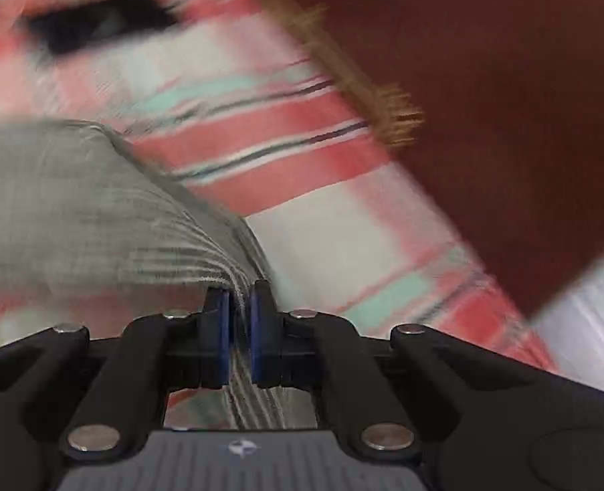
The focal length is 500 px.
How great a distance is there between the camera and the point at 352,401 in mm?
71

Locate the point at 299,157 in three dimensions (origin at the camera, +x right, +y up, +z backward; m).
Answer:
(-0.002, 0.063, -0.352)

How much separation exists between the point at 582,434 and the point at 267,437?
46 millimetres

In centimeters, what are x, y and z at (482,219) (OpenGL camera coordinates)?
(14.2, 1.7, -37.2)

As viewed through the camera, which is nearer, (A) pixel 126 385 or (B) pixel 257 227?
(A) pixel 126 385

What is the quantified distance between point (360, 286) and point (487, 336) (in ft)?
0.326

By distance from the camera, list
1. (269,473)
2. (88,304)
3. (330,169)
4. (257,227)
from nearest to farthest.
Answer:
(269,473) → (88,304) → (257,227) → (330,169)

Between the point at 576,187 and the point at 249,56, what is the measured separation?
0.283m

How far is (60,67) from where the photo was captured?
1.050 feet

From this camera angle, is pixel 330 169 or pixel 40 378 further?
pixel 330 169

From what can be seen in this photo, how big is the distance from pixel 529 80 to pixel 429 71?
86mm

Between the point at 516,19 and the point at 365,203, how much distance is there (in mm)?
170

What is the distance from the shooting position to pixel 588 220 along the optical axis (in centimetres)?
30.8

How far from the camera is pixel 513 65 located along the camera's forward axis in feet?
1.023

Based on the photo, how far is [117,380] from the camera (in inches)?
2.86

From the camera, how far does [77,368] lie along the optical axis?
8.0cm

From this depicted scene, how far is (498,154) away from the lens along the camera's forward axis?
13.65 inches

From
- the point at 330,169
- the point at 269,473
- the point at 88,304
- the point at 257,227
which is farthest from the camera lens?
the point at 330,169

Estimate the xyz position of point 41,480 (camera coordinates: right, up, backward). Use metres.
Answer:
(-0.030, -0.030, -0.050)

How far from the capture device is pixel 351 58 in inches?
16.47

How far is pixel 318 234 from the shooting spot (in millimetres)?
319

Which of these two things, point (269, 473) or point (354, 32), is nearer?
point (269, 473)

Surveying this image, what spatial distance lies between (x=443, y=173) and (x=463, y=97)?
0.065 m
